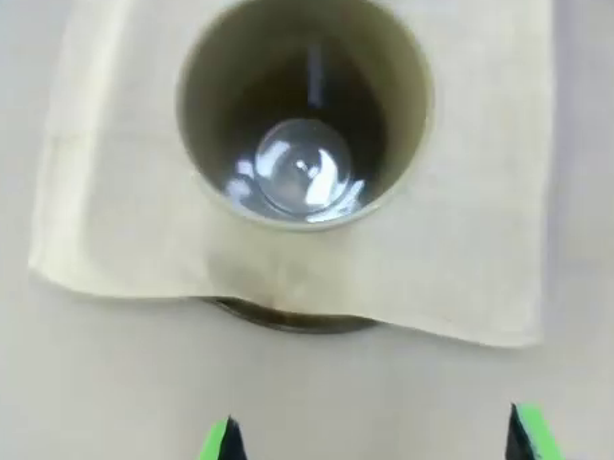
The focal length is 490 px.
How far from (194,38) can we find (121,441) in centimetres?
28.4

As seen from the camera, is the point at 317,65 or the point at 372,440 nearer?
the point at 317,65

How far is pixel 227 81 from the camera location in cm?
19.7

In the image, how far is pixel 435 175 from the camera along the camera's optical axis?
1.010 feet

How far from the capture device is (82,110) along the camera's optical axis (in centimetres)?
31.4

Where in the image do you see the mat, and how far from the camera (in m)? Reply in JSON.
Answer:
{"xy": [499, 138], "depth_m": 0.304}

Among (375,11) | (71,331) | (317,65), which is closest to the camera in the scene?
(375,11)

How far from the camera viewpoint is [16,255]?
0.311 meters

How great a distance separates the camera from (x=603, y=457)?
31.4 centimetres

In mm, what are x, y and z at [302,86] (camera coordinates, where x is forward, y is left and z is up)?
(249, 3, 75)

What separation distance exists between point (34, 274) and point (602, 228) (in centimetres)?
41.7

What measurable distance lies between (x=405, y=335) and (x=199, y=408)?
0.148 metres

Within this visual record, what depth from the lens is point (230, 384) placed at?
1.018 ft

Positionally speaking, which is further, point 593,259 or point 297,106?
point 593,259

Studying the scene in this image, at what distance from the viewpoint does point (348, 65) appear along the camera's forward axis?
0.208 m

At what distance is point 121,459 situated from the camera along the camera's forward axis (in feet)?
1.008

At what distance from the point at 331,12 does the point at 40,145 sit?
0.248 metres

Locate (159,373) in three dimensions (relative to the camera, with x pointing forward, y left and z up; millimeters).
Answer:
(309, 101, -95)
